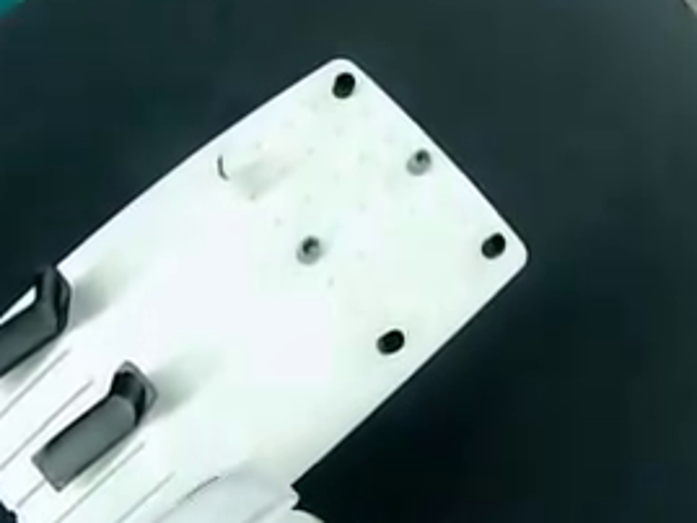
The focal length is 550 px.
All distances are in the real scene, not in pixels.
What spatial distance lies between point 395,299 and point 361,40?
0.168 m

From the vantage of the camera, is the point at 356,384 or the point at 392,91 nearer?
the point at 356,384

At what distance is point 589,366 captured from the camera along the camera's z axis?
0.983ft

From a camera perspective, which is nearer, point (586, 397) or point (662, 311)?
point (586, 397)

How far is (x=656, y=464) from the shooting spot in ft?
0.973

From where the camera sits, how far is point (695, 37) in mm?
416

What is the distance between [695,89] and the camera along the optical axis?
39.2 centimetres

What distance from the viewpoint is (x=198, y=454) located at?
238mm

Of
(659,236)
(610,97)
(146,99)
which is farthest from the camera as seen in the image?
(610,97)

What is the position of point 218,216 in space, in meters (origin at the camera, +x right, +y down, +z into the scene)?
(-0.064, -0.024, 0.270)

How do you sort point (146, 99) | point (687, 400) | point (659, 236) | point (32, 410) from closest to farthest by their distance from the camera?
point (32, 410) → point (146, 99) → point (687, 400) → point (659, 236)

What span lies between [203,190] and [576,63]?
280mm

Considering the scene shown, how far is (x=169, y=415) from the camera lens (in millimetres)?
240

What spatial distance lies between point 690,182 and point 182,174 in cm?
35.7

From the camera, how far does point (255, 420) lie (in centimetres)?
24.8

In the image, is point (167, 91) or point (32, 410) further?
point (167, 91)

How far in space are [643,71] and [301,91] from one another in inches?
11.08

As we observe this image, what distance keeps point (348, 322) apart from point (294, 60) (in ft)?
0.529

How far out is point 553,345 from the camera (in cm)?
29.8

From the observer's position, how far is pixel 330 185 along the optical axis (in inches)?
11.27

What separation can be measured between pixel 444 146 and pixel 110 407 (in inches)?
9.05

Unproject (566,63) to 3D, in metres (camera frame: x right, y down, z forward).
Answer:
(0.157, -0.149, 0.358)

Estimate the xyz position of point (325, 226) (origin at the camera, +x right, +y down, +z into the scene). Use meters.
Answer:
(-0.012, -0.018, 0.280)
